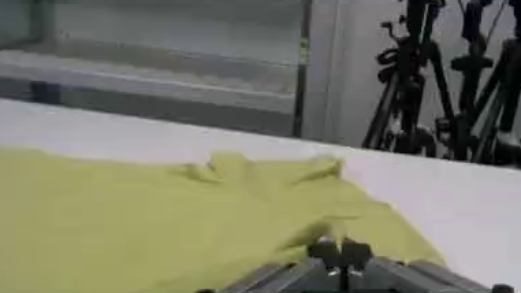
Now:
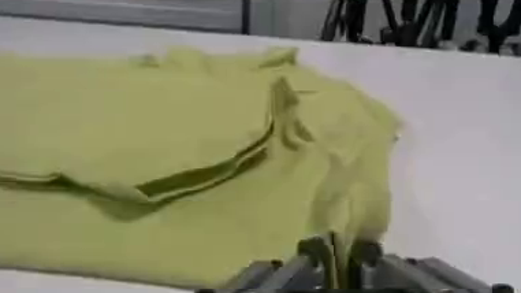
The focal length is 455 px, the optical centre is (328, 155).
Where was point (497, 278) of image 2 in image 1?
out of view
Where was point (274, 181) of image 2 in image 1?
out of view
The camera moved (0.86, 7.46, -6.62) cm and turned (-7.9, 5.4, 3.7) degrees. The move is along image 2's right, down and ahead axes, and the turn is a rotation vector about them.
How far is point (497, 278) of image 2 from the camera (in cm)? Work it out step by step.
Match in image 1: out of view, so can't triangulate
Estimated depth ~ 24.3 cm
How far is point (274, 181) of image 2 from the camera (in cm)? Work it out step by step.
Match in image 1: out of view, so can't triangulate
Estimated depth ~ 29.5 cm
